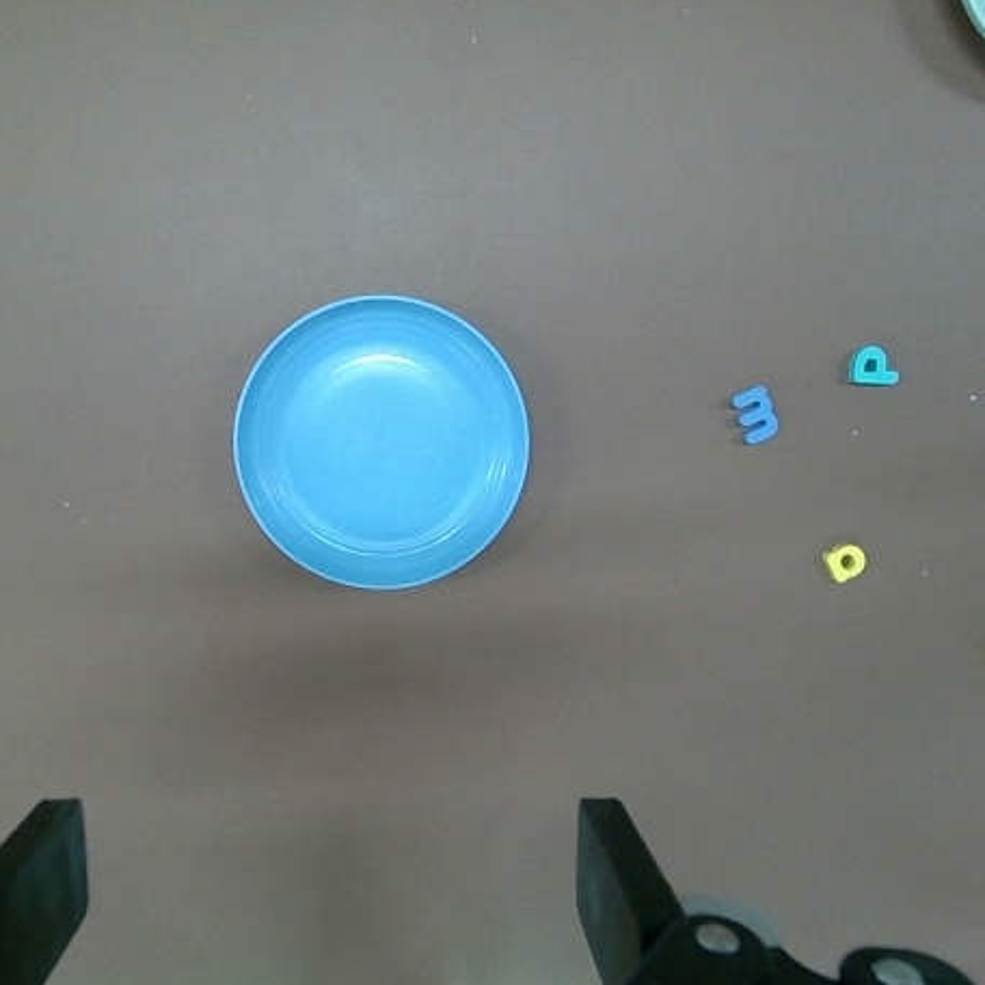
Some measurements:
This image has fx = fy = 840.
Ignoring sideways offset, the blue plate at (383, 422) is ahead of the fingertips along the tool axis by 420 millimeters.
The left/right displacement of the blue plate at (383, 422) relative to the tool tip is 7 millimeters to the right.
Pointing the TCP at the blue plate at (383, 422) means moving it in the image up.
